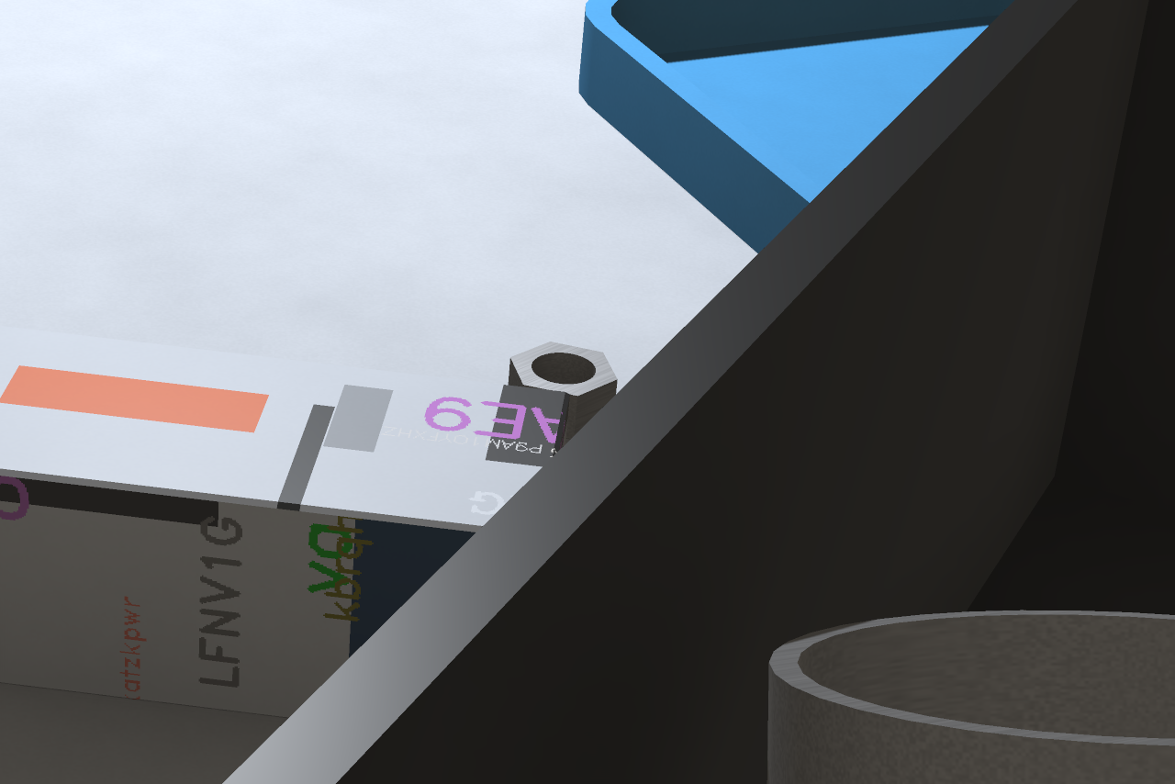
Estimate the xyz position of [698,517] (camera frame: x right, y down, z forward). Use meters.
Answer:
(0.013, 0.015, 0.309)

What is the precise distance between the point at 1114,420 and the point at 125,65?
0.922 feet

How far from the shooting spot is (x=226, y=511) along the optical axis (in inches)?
16.45

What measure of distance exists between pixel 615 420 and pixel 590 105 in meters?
0.383

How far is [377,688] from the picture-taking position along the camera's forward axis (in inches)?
9.63

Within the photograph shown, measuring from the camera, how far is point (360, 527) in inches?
16.41

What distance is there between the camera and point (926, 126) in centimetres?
36.9

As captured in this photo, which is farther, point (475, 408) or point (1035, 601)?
point (1035, 601)

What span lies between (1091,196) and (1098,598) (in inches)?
2.88

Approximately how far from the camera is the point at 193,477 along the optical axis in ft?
1.381

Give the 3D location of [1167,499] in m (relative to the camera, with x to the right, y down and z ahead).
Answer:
(0.112, 0.021, 0.512)

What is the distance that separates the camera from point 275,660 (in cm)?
43.1

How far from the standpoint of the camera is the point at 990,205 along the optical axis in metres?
0.402

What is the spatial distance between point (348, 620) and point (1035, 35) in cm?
14.2

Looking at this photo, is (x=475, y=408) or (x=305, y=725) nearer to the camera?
(x=305, y=725)

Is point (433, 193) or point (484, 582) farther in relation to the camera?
point (433, 193)

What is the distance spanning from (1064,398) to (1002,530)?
0.035 metres

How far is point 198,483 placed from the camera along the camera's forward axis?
42.0 cm

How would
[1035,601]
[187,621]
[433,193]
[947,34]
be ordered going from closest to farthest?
[187,621], [1035,601], [433,193], [947,34]

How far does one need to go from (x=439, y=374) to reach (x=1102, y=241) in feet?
0.449

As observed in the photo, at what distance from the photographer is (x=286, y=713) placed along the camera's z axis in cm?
43.6

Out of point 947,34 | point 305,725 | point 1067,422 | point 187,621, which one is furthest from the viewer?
point 947,34

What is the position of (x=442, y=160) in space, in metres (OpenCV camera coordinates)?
(-0.034, -0.055, 0.632)
